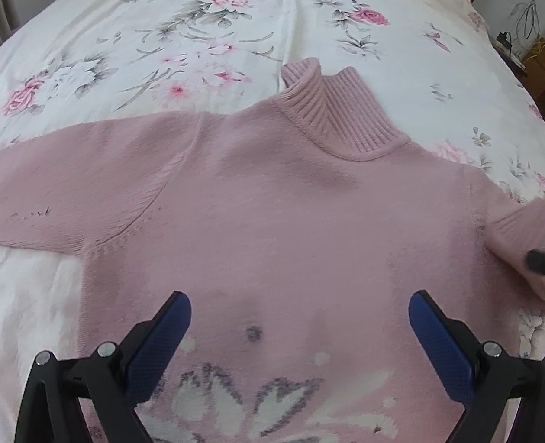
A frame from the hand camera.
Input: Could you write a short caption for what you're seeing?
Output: A garment laid out on patterned bedding, with a robot gripper above it.
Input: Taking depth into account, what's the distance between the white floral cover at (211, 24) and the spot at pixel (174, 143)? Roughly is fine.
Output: 284 mm
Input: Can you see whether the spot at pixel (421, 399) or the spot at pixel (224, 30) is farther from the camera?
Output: the spot at pixel (224, 30)
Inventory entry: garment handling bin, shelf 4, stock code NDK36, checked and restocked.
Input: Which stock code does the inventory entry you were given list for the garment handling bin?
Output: The stock code listed is NDK36.
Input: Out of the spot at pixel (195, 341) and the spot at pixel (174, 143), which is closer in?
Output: the spot at pixel (195, 341)
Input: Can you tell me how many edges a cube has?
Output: Twelve edges
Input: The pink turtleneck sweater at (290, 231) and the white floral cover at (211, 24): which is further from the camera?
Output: the white floral cover
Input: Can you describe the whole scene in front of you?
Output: A pink high-necked top with a floral pattern on its lower part is spread out on a white sheet printed with flowers. My two gripper fingers reach in from the lower left and lower right, and some dark cables are visible in the top right corner.
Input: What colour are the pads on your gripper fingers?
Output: The pads on my gripper fingers are dark blue.
